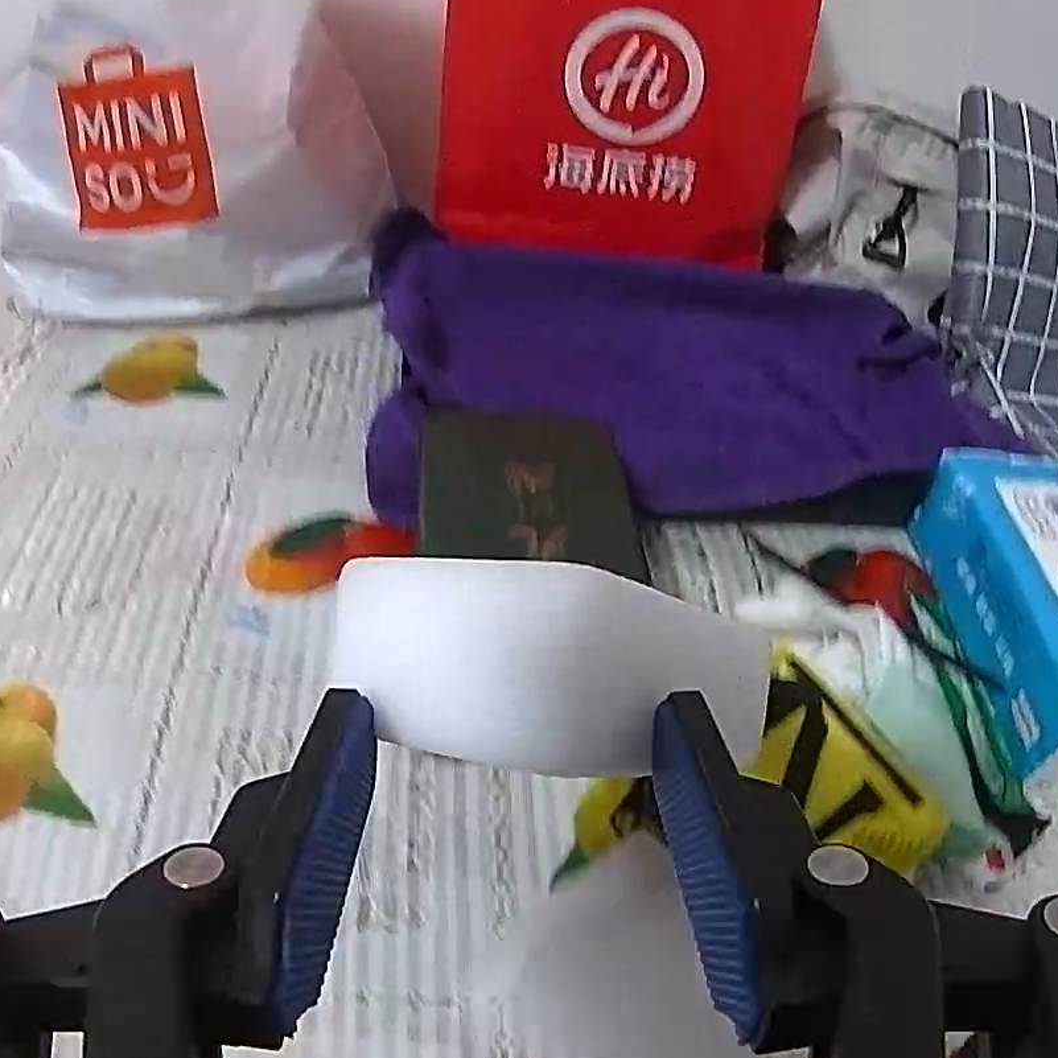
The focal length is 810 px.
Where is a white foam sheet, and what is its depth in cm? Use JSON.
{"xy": [538, 665], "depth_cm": 11.2}
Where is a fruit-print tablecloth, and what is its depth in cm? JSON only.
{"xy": [102, 621], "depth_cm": 30.1}
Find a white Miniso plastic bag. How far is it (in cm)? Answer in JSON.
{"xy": [157, 78], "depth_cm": 33.0}
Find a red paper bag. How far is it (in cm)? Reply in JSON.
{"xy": [632, 78], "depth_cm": 43.6}
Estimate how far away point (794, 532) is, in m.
0.387
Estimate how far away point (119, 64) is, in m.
0.323
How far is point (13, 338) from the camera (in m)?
0.438
